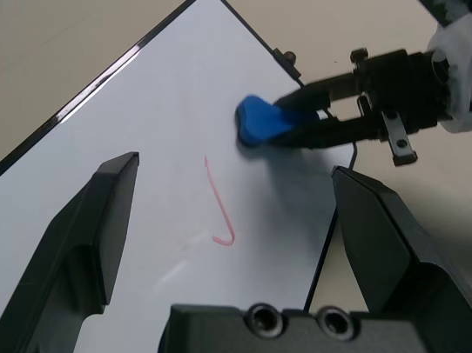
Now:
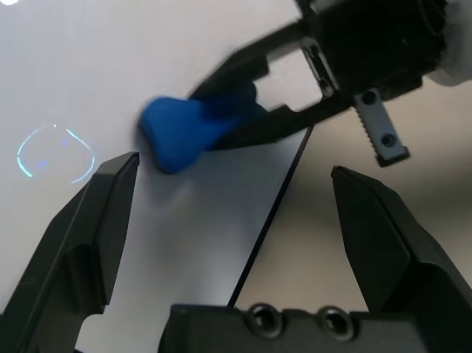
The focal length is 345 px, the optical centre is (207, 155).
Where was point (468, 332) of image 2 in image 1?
on the gripper
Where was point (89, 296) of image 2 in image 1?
on the gripper
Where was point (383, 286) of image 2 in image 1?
on the gripper
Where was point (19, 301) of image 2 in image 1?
on the gripper
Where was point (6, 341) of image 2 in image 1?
on the gripper
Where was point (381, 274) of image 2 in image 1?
on the gripper
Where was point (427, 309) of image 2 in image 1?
on the gripper
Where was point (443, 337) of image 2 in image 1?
on the gripper
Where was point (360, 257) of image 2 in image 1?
on the gripper
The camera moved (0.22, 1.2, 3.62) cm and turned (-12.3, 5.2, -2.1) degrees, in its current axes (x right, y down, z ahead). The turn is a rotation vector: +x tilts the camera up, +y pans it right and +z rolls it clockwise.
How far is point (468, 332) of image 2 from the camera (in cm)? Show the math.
Match in image 1: it moves with the camera, so can't triangulate
Depth by eye ≈ 6.8 cm
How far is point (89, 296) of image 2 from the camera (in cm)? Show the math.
Match in image 1: it moves with the camera, so can't triangulate
Depth by eye ≈ 8.4 cm
